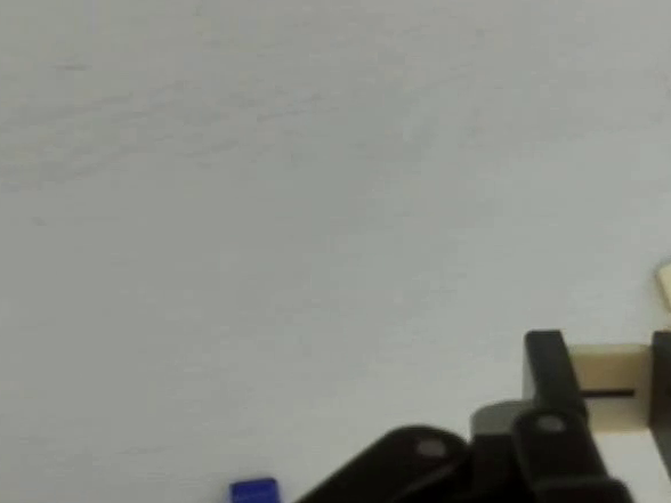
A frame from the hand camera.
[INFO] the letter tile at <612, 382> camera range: 0.158 metres
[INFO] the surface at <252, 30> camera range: 0.264 metres
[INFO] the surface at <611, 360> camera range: 0.158 metres
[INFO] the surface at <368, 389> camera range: 0.282 metres
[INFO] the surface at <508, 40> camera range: 0.269 metres
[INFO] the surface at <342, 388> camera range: 0.281 metres
